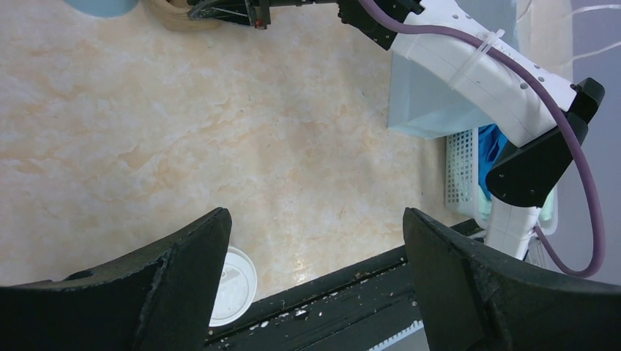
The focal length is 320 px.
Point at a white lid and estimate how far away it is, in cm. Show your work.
Position in the image: (238, 279)
Edges: (228, 322), (245, 254)
Size in pixels = sqrt((245 - 228)^2 + (322 - 254)^2) = 70 px
Real size: about 7.6 cm
Distance = focal length * real size / size in pixels = 320 * 7.6 / 70 = 34.7 cm
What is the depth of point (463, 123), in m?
0.56
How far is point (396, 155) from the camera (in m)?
0.63
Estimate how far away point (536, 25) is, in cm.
42.1
